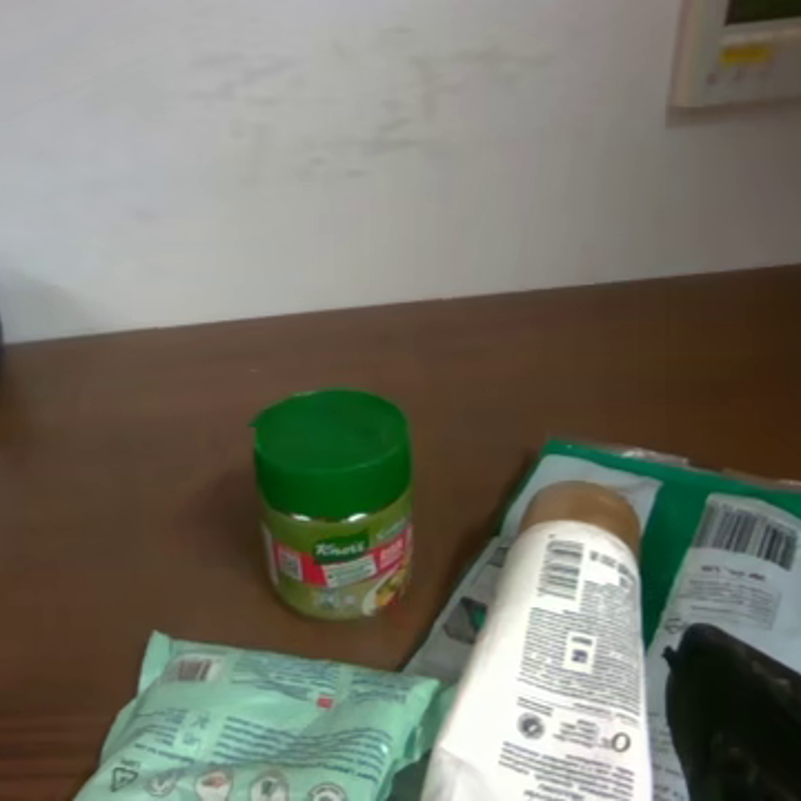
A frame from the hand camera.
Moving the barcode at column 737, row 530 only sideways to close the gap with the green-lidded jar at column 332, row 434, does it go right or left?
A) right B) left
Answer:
B) left
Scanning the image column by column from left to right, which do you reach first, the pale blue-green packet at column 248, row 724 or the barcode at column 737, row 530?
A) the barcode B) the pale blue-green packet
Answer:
B) the pale blue-green packet
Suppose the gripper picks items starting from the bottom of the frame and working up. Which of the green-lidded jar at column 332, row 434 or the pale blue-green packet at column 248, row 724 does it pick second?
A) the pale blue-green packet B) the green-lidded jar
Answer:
B) the green-lidded jar
